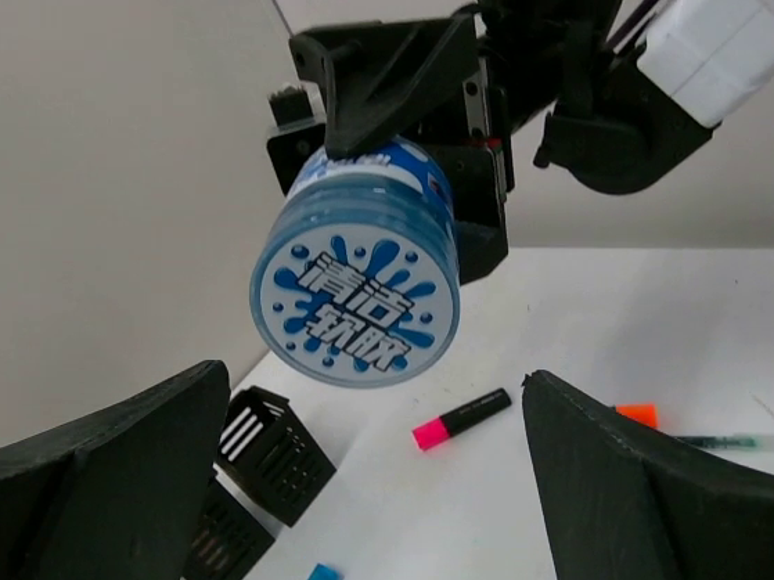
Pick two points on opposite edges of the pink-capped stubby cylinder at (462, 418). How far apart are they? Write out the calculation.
Actual size ≈ 10.2 cm
Edge pixels: (417, 441), (507, 396)
Apparent size = √((507 − 417)² + (441 − 396)²) = 101 px
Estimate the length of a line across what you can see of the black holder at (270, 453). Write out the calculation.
Actual size ≈ 8.0 cm
Edge pixels: (239, 484), (302, 424)
Apparent size = √((302 − 239)² + (484 − 424)²) = 87 px
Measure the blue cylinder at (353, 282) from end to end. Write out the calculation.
Actual size ≈ 7.4 cm
Edge pixels: (349, 160), (358, 387)
Apparent size = √((358 − 349)² + (387 − 160)²) = 227 px
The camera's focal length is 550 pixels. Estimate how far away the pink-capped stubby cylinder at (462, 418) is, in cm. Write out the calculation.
Depth = focal length × actual size ÷ apparent size = 550 × 10.2 ÷ 101 = 55.5 cm
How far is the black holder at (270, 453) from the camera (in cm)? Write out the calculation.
Depth = focal length × actual size ÷ apparent size = 550 × 8.0 ÷ 87 = 50.6 cm
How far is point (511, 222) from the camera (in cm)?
82.2
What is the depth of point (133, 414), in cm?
10.4
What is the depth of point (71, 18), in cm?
57.0
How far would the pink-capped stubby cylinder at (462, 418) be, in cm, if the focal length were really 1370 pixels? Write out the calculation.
Depth = focal length × actual size ÷ apparent size = 1370 × 10.2 ÷ 101 = 138.4 cm
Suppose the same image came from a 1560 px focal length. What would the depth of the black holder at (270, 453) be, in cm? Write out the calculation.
Depth = focal length × actual size ÷ apparent size = 1560 × 8.0 ÷ 87 = 143.4 cm
